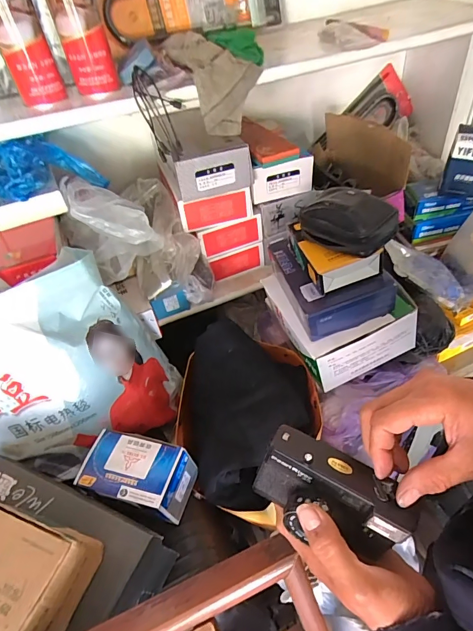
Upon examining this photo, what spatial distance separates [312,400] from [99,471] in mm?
363

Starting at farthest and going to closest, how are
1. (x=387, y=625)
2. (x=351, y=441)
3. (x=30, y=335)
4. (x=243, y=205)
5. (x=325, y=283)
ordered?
(x=243, y=205) > (x=351, y=441) > (x=325, y=283) > (x=30, y=335) > (x=387, y=625)

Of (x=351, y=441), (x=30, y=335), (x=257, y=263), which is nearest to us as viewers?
(x=30, y=335)

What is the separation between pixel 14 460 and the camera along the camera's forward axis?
0.584m

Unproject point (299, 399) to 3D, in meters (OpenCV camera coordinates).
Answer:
(0.106, 0.141, 0.614)

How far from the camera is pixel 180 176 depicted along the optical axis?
0.711 meters

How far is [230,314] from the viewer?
1044 mm

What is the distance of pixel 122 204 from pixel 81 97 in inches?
5.95

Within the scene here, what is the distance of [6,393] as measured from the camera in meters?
0.540

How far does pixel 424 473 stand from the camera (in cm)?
25.4

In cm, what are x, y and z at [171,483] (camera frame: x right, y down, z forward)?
(-8.9, 23.3, 51.3)

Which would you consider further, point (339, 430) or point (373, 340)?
point (339, 430)

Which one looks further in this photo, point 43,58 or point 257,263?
point 257,263

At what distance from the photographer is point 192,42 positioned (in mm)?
603

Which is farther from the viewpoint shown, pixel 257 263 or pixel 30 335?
pixel 257 263

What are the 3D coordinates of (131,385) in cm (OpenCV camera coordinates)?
(-16.4, 11.5, 61.3)

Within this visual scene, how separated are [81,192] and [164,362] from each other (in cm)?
31.9

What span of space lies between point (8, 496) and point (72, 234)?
44.5cm

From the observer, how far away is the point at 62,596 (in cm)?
38.1

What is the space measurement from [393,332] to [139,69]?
53.4 centimetres

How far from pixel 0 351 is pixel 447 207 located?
0.853 m

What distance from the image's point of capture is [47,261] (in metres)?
0.623

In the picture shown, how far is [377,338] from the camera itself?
60.0 cm
